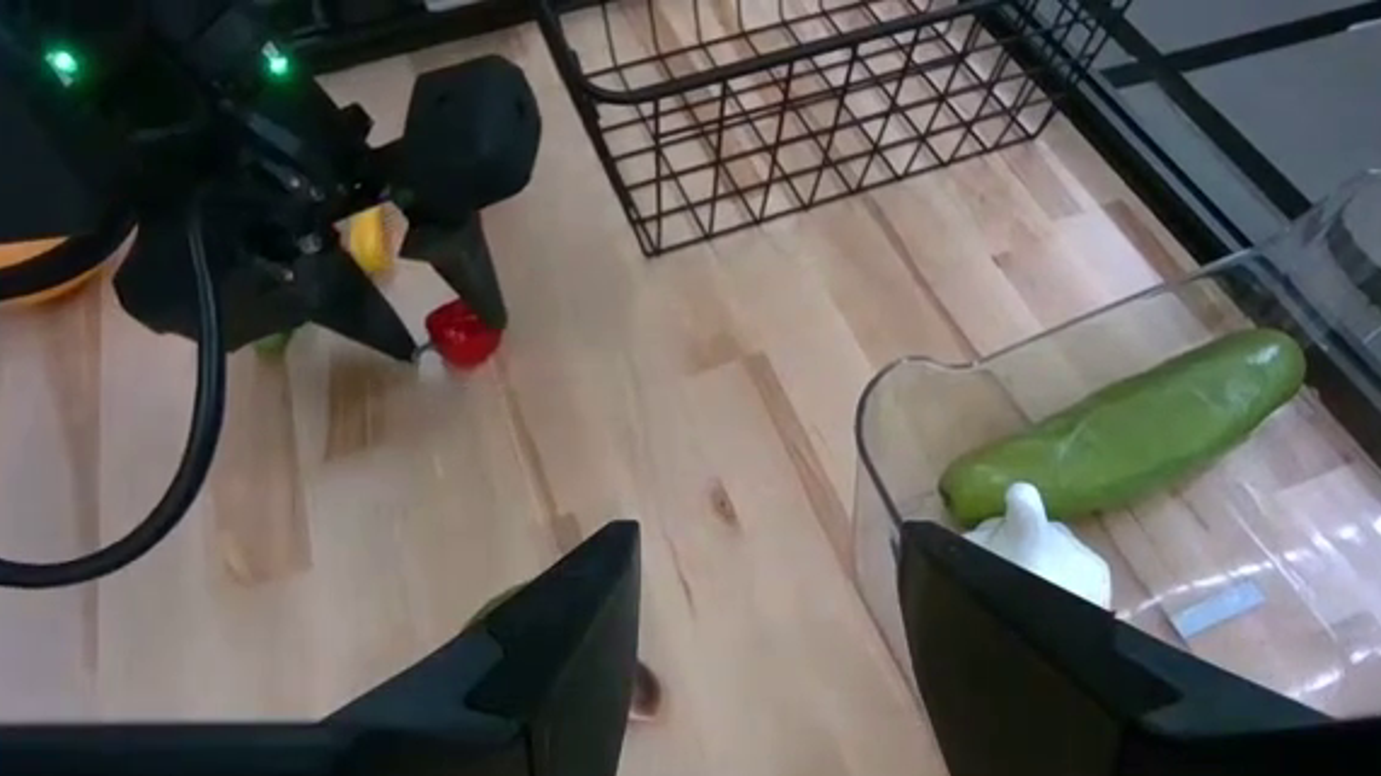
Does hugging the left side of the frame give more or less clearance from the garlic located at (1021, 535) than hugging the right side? more
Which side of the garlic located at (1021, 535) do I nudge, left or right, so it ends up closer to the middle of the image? right
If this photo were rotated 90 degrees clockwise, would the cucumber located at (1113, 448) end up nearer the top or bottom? bottom
